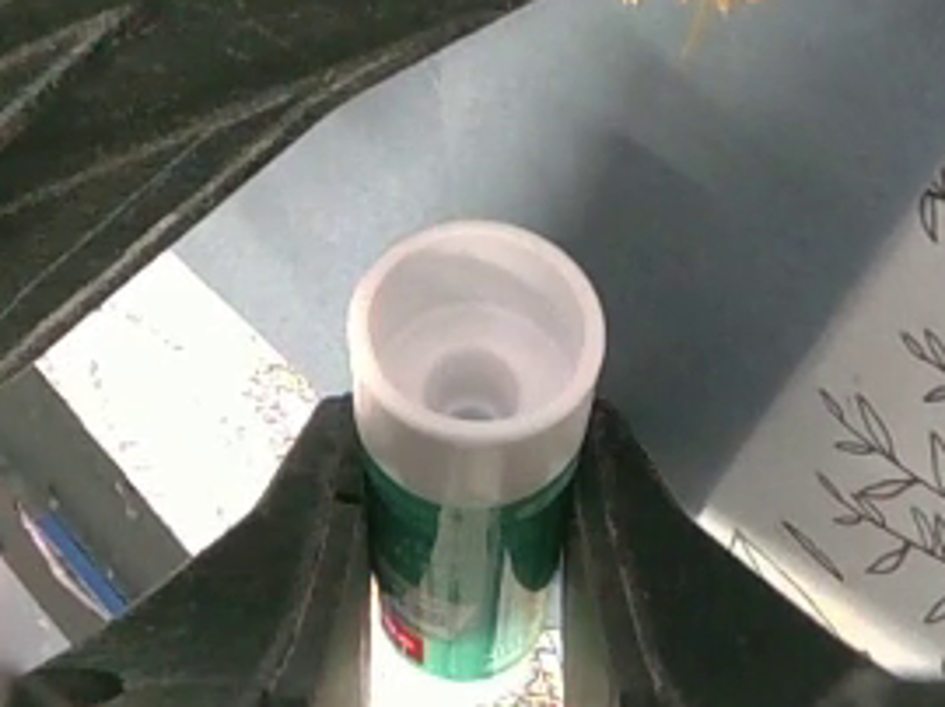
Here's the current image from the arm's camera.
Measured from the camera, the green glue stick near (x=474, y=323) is 0.111 m away.
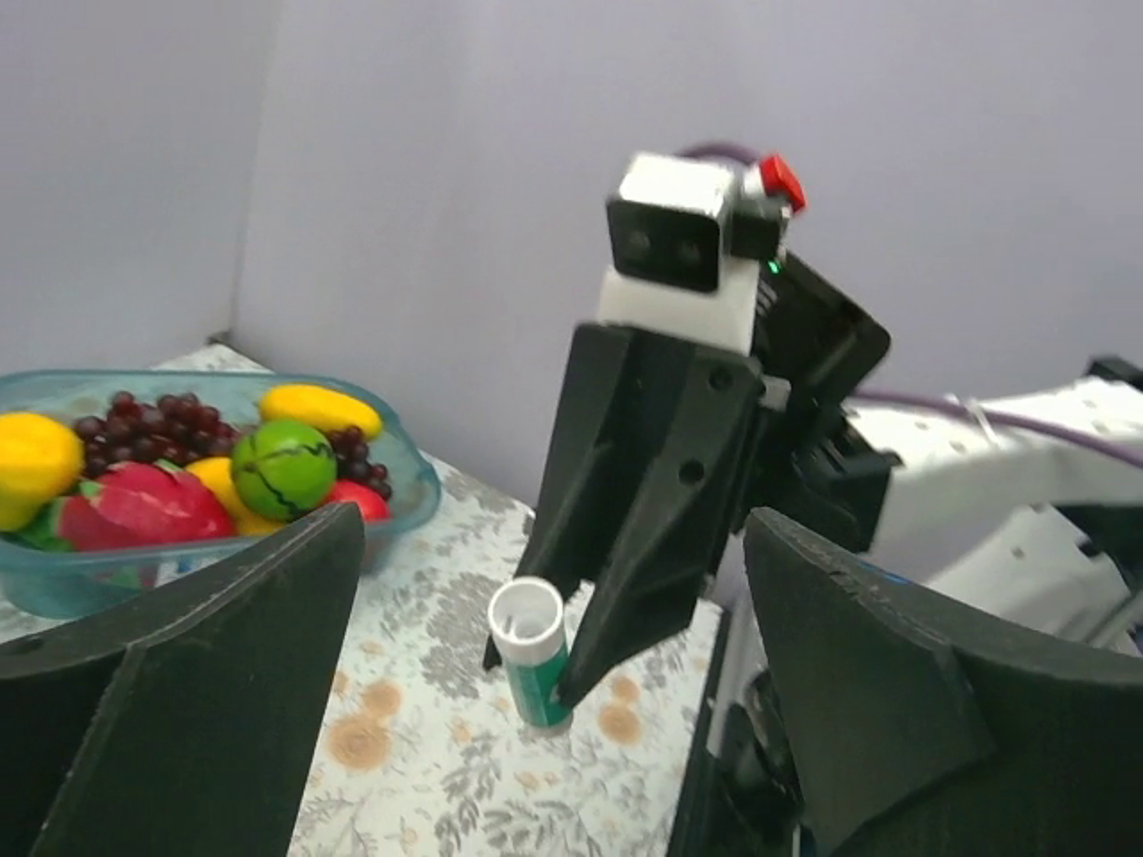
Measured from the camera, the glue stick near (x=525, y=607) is 0.187 m away.
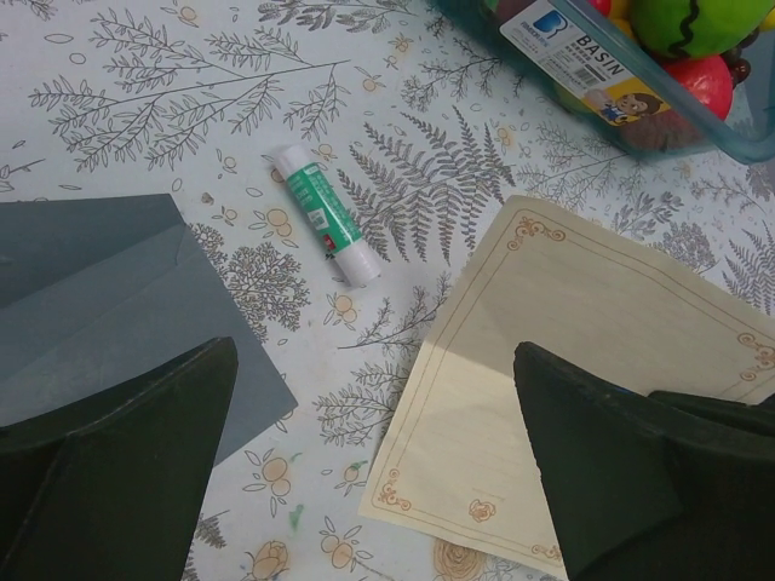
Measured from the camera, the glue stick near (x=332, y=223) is 0.253 m away.
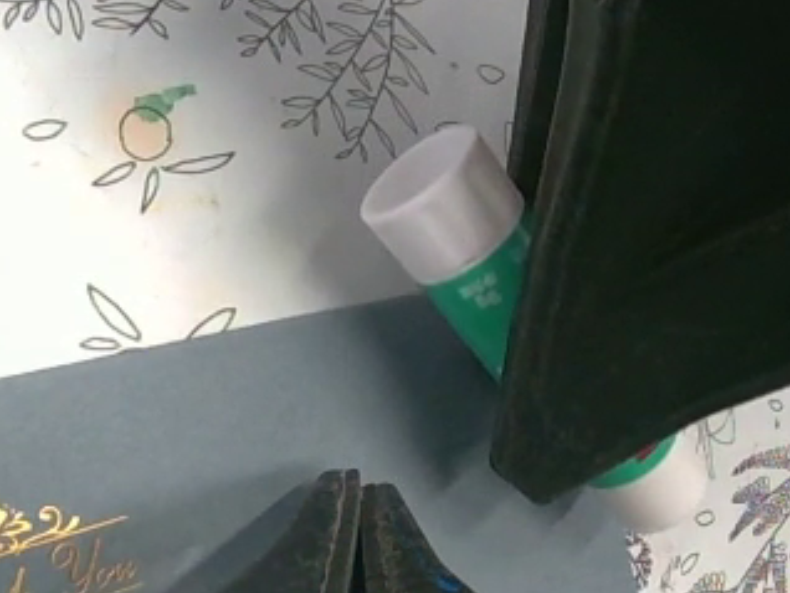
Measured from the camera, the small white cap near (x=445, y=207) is 0.128 m away.
